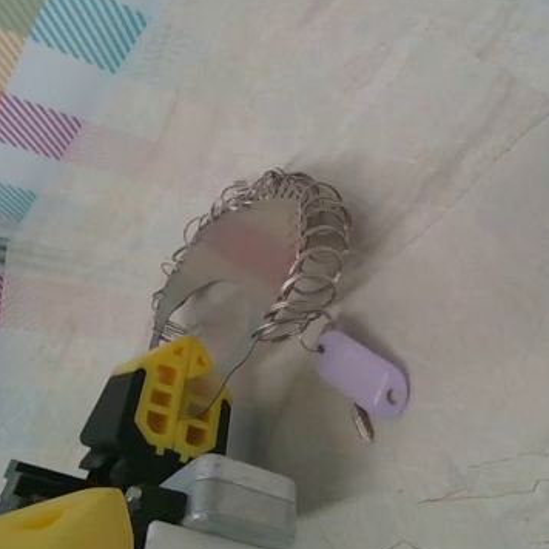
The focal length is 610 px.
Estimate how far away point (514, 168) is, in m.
0.21
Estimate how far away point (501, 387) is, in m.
0.20
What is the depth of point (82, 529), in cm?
8.0
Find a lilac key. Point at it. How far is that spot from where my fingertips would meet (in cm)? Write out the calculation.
Where the fingertips would meet: pixel (346, 517), depth ~ 9.3 cm
Lilac key: pixel (363, 370), depth ~ 24.3 cm
Forward = object depth - fingertip depth = 24.3 - 9.3 = 15.0 cm
Right of the fingertips ~ 0.9 cm
Down from the fingertips ~ -0.2 cm
Straight-line distance = sqrt(forward**2 + right**2 + down**2) = sqrt(15.0**2 + 0.9**2 + (-0.2)**2) = 15.0 cm
